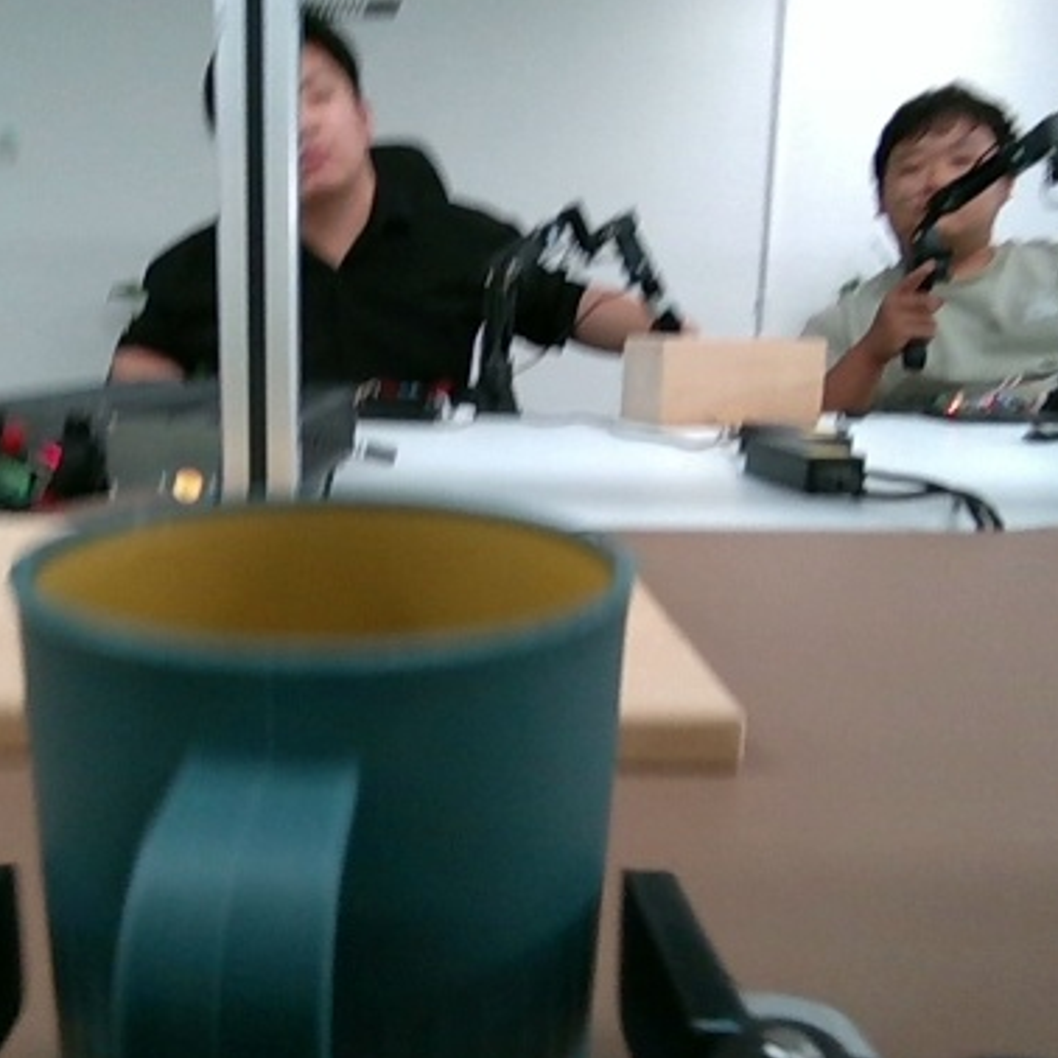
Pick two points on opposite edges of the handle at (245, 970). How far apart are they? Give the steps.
Real size ≈ 1.9 cm
Endpoints: (114, 962), (332, 976)
Size in pixels = √((332 − 114)² + (976 − 962)²) = 218 px
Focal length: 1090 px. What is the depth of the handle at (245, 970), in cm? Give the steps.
Distance from the camera = focal length × real size / size in pixels = 1090 × 1.9 / 218 = 9.5 cm
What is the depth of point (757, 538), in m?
0.592
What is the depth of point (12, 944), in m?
0.150
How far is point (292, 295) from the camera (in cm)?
56.3
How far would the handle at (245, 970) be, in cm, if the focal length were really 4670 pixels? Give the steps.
Distance from the camera = focal length × real size / size in pixels = 4670 × 1.9 / 218 = 40.7 cm
